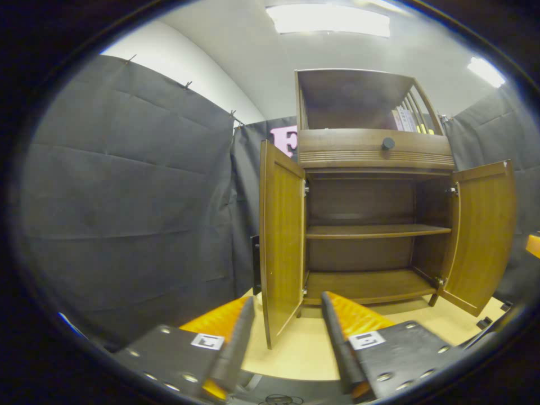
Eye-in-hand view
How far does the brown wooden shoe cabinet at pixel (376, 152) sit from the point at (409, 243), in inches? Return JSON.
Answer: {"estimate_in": 23.3}
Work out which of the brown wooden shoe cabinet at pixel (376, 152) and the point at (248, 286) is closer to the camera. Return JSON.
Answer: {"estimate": "brown wooden shoe cabinet at pixel (376, 152)"}
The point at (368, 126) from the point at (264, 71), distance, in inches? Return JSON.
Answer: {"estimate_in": 93.5}
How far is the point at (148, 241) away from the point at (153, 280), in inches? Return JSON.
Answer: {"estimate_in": 10.1}
